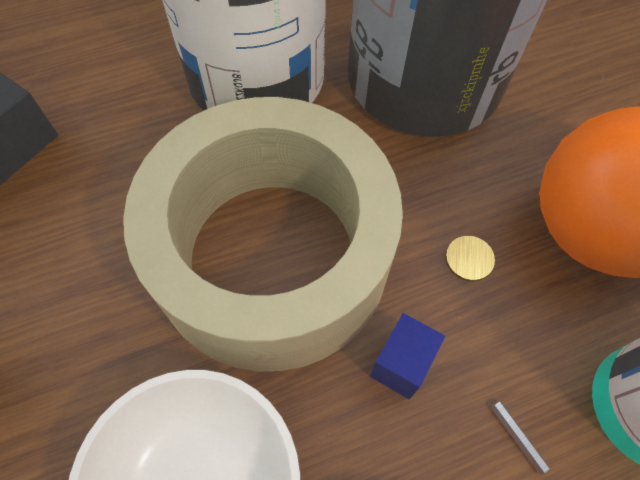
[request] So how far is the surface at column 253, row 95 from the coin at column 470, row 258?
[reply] 129mm
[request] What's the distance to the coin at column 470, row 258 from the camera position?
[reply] 259mm
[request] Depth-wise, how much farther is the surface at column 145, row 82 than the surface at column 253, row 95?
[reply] 42mm
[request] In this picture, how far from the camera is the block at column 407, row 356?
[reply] 213mm
